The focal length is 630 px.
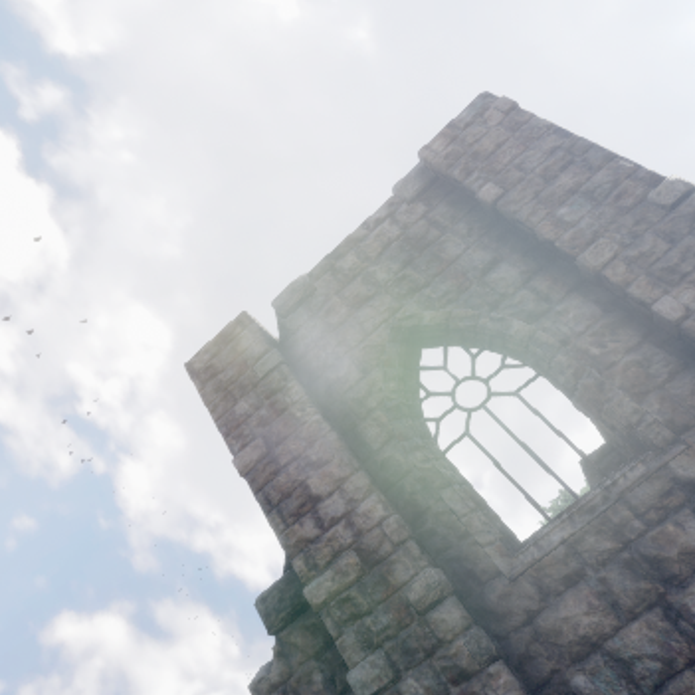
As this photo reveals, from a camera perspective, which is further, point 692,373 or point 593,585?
point 692,373

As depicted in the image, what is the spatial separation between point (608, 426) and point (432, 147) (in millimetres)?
4525

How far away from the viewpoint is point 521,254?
829 cm

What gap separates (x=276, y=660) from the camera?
7165 millimetres

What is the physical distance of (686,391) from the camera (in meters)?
6.80

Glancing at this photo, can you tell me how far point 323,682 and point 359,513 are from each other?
1781mm

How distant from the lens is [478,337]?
27.1 ft

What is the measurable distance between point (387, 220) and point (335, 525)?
4.54 m

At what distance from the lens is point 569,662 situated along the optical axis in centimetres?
610

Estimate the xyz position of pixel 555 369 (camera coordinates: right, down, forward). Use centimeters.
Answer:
(228, 24, 760)

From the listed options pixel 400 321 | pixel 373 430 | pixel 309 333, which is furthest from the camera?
pixel 309 333

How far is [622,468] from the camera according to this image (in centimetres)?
698

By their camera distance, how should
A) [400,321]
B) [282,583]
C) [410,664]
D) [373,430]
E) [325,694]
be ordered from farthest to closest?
[400,321] > [373,430] > [282,583] > [325,694] > [410,664]

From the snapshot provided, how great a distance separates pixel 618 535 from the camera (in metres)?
6.43

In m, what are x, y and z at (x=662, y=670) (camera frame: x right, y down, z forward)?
(2.57, 2.69, 5.83)

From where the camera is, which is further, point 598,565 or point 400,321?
point 400,321

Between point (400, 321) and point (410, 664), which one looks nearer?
point (410, 664)

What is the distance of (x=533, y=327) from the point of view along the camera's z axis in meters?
7.75

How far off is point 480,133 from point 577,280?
2.62 m

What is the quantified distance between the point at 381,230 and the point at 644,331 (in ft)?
12.4

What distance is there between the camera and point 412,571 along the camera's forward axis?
6671 mm

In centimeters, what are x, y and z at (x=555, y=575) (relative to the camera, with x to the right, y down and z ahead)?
(192, 216, 647)

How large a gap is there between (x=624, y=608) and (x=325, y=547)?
9.45 feet
